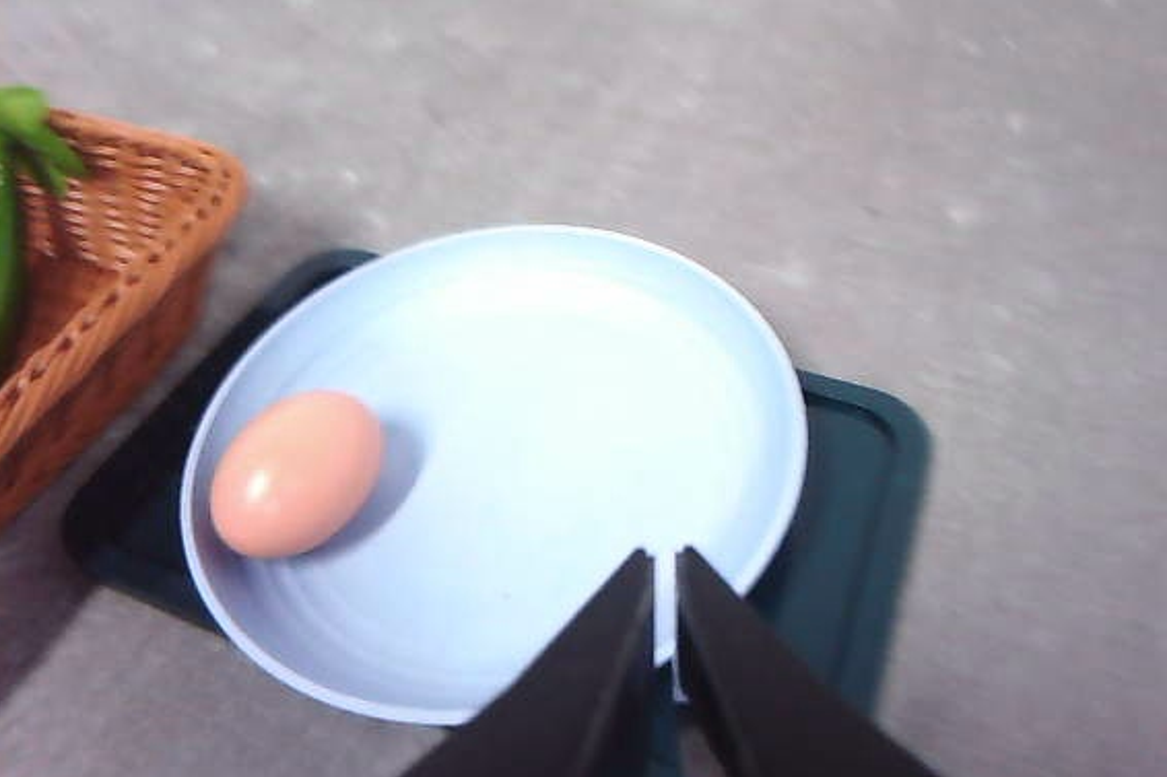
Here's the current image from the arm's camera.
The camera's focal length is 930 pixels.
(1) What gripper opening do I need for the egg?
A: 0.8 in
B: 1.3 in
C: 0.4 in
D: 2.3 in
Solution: D
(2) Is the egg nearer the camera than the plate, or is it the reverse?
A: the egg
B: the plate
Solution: A
